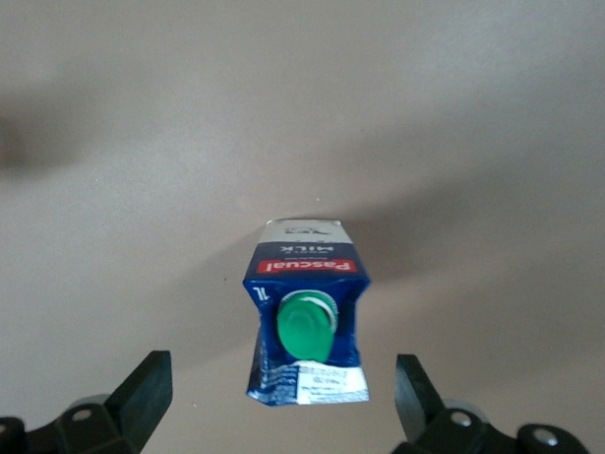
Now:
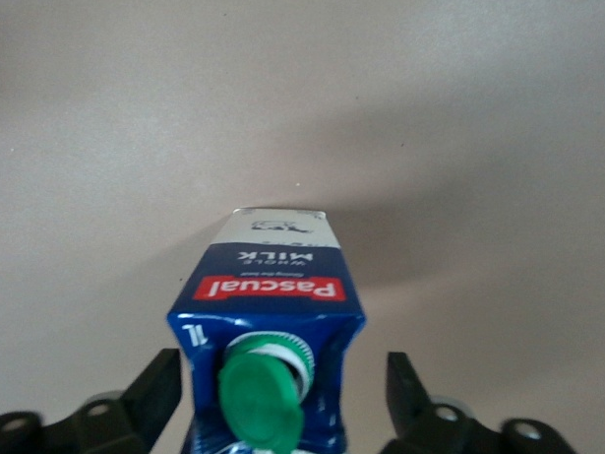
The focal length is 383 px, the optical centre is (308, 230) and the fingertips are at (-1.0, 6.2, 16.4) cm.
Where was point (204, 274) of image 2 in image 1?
[260, 259]
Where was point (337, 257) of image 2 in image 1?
[351, 248]
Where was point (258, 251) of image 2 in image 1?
[293, 246]
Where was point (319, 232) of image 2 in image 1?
[336, 234]
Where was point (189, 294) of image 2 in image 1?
[254, 270]
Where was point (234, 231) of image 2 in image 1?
[273, 235]
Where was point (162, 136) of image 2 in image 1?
[211, 165]
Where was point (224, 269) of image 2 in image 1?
[273, 256]
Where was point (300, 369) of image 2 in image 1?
[329, 312]
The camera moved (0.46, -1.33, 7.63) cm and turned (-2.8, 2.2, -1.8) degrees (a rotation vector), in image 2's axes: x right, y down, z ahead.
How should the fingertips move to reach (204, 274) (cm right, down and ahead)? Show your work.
Same point in image 1: (260, 259)
Lens distortion: small
Corrected for the turn = (260, 259) rotated by (2.8, -2.2, 1.8) degrees = (245, 239)
Disparity in x = 245 − 204 = 41 px
Pixels from centre = 245 − 308 = -63 px
Depth = (focal length × move right − pixels from centre × move ahead) / disparity = (383 × 0.46 − (-63) × 7.63) / 41 = (176.18 − (-480.69)) / 41 = 656.87 / 41 = 16.0 cm
Right of the camera = (x − centre x) × depth / focal length = (204 − 308) × 16.0 / 383 = -4.3 cm
Down from the camera = (y − centre y) × depth / focal length = (274 − 230) × 16.0 / 383 = 1.8 cm
Offset = (right, down, depth) − fingertips = (-4.3, 1.8, 16.0) − (-1.0, 6.2, 16.4) = (-3.3, -4.4, -0.4) cm
Between the fingers? no
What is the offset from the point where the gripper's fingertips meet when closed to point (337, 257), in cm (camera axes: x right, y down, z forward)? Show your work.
Same point in image 1: (351, 248)
Lens distortion: small
Corrected for the turn = (351, 248) rotated by (2.8, -2.2, 1.8) degrees = (336, 230)
Disparity in y = 230 − 257 = -27 px
Pixels from centre = 230 − 230 = 0 px
Depth = (focal length × move down − pixels from centre × move ahead) / disparity = (383 × (-1.33) − 0 × 7.63) / (-27) = (-509.39 − 0) / (-27) = -509.39 / (-27) = 18.9 cm
Right of the camera = (x − centre x) × depth / focal length = (337 − 308) × 18.9 / 383 = 1.4 cm
Down from the camera = (y − centre y) × depth / focal length = (257 − 230) × 18.9 / 383 = 1.3 cm
Offset = (right, down, depth) − fingertips = (1.4, 1.3, 18.9) − (-1.0, 6.2, 16.4) = (2.4, -4.9, 2.5) cm
Between the fingers? no
